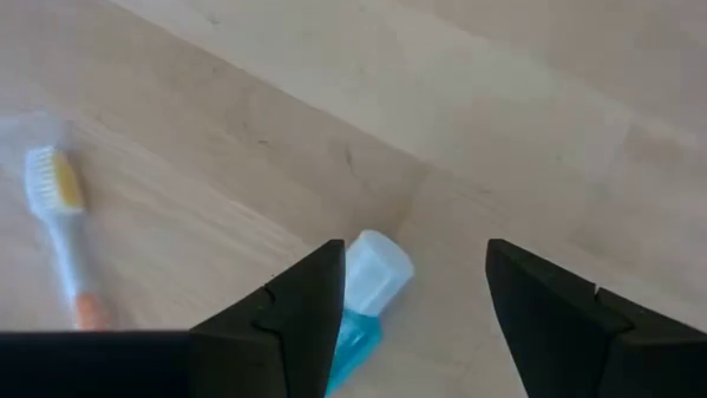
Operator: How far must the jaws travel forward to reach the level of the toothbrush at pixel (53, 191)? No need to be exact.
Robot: 6 cm
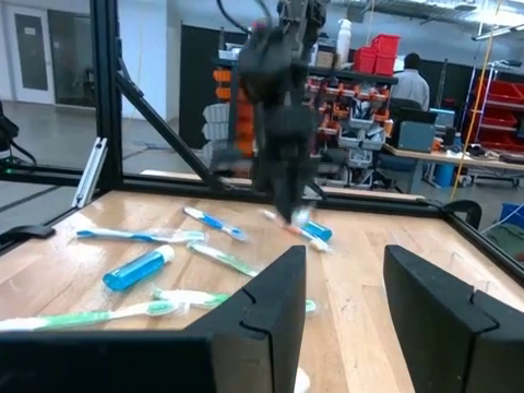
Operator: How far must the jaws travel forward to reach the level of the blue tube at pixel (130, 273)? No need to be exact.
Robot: 26 cm
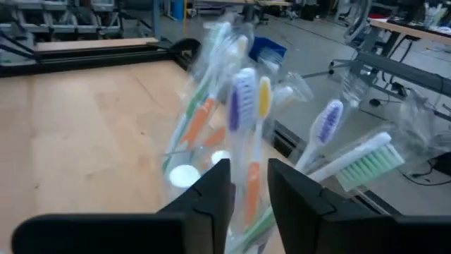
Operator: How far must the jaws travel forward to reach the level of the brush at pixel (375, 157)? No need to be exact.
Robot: 4 cm
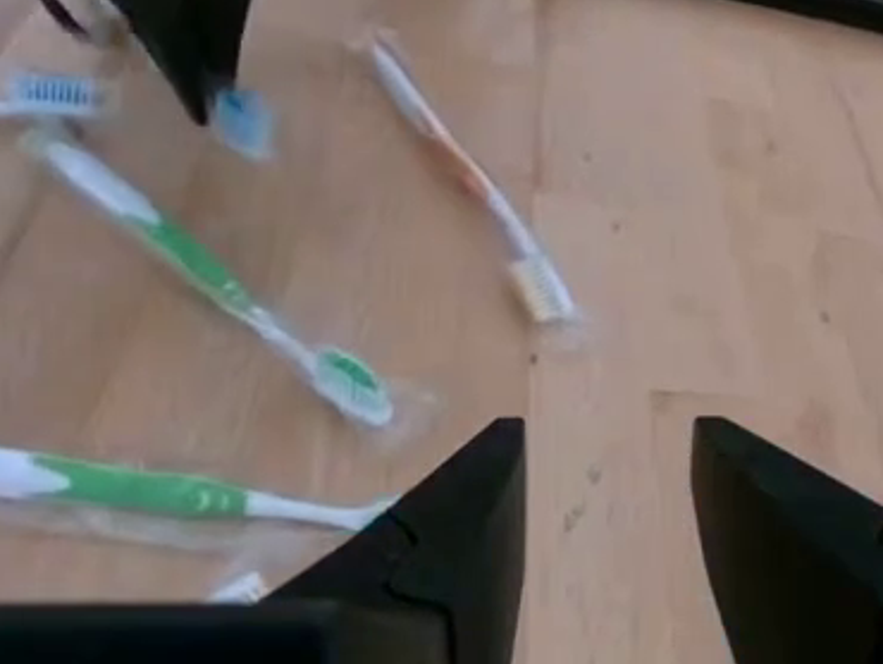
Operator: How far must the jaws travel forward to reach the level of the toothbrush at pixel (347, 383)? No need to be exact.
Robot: 13 cm
